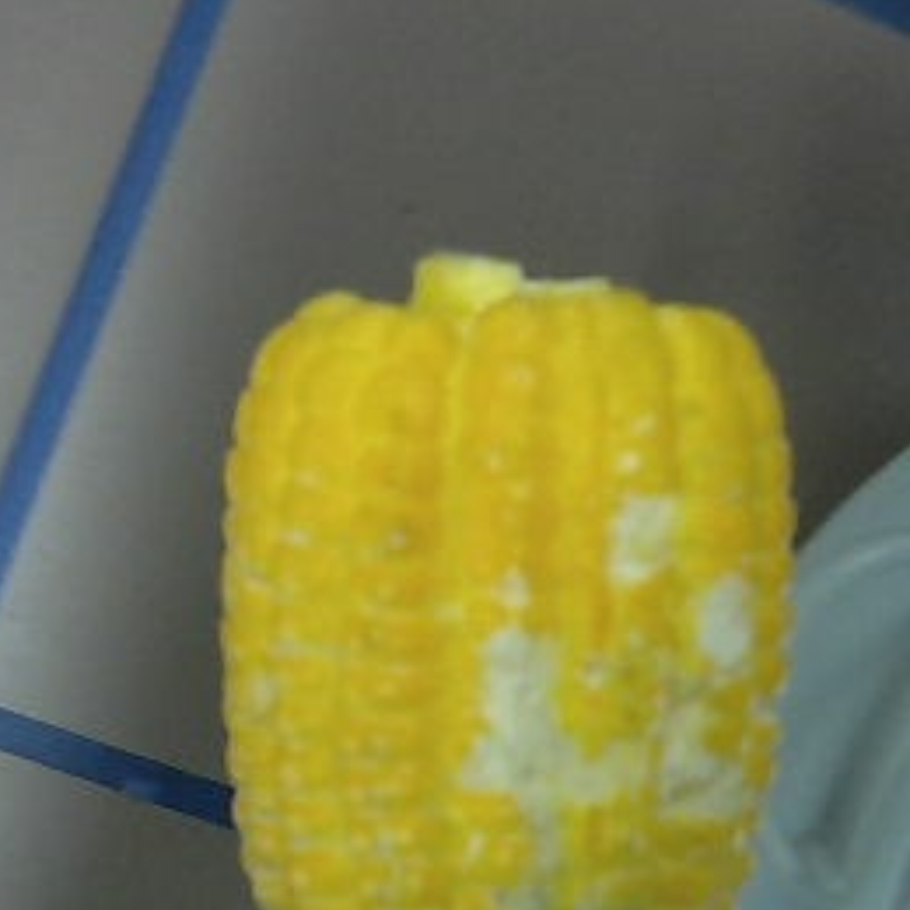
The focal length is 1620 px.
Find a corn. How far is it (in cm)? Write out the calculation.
Location: (509, 509)
Edges: (236, 794), (757, 794)
Apparent span = 757 - 236 = 521 px
Actual span ≈ 4.5 cm
Distance = focal length × actual span / apparent span = 1620 × 4.5 / 521 = 14.0 cm
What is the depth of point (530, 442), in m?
0.13
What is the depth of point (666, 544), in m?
0.13
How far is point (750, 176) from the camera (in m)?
0.40
